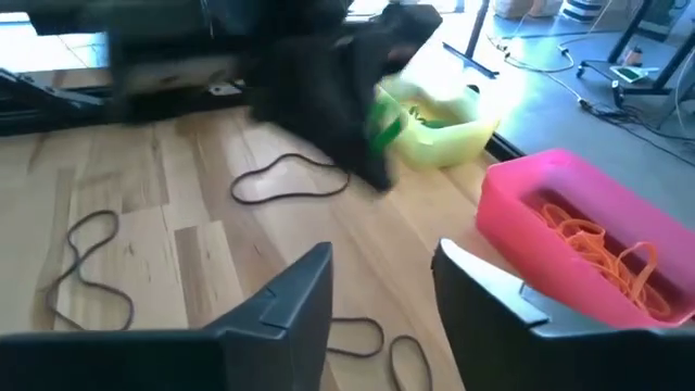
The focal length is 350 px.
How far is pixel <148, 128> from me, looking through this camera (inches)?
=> 18 inches.
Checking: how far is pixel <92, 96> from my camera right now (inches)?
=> 18 inches.
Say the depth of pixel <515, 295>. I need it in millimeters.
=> 70 millimeters.
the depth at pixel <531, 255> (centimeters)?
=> 32 centimeters.
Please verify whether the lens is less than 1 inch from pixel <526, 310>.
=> No.
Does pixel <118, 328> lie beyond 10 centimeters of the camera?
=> Yes.
